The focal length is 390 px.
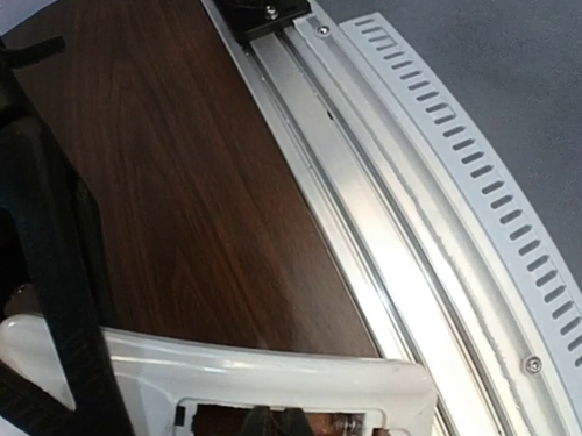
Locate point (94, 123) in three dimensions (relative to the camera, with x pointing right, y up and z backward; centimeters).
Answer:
(-15.9, 7.7, -28.5)

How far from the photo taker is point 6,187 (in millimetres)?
66

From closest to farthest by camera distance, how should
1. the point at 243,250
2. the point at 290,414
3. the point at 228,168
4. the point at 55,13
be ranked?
the point at 290,414, the point at 243,250, the point at 228,168, the point at 55,13

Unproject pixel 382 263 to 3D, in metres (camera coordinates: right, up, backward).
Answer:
(0.052, -0.026, -0.218)

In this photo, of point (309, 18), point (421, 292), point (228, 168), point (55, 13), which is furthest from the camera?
point (55, 13)

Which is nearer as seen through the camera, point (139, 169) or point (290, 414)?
point (290, 414)

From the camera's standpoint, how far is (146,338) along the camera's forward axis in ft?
0.291

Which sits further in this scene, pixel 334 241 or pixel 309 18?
pixel 309 18

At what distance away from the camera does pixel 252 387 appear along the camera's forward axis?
9.0cm

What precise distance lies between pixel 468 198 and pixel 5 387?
0.788 feet

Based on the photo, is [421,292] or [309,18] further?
[309,18]

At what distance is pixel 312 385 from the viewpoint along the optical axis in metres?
0.094

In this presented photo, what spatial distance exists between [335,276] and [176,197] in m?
0.115

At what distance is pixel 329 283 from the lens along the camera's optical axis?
0.715 feet

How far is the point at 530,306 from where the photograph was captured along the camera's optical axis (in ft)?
0.642

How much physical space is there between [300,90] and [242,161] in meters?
0.069

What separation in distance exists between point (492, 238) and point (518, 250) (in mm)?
18

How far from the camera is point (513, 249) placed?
209 mm

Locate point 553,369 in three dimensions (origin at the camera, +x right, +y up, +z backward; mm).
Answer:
(152, -86, -180)

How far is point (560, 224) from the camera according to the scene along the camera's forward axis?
0.210 metres

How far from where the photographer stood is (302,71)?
278mm

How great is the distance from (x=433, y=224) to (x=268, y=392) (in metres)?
0.164

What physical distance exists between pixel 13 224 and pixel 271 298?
16.0 centimetres
